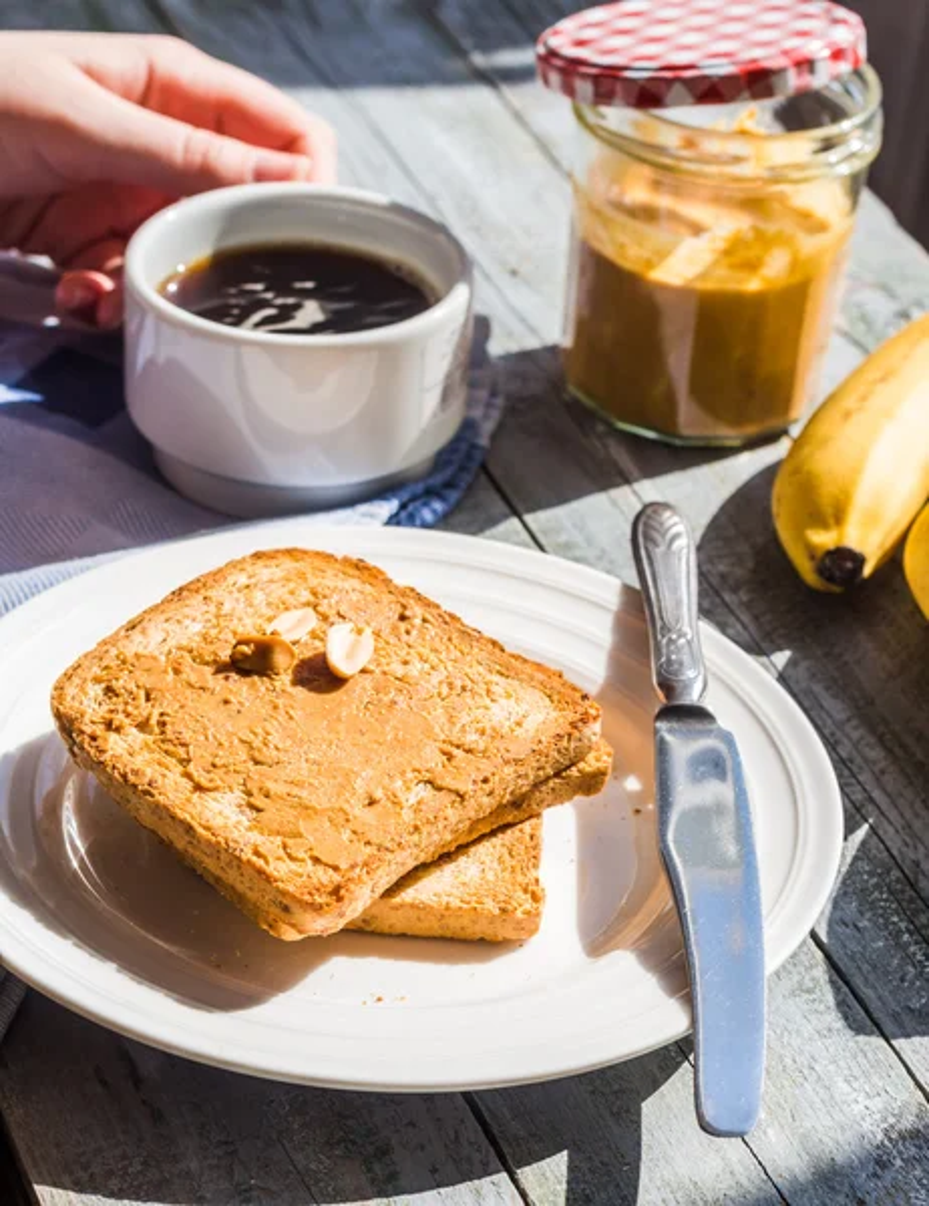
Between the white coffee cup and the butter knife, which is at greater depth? the white coffee cup
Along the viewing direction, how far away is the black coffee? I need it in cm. 70.3 centimetres
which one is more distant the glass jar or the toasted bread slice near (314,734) the glass jar
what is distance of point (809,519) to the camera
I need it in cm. 67.3 centimetres
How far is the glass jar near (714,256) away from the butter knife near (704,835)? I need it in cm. 20.9 centimetres
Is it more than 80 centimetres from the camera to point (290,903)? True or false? false
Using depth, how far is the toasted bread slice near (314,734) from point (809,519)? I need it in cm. 17.8 centimetres
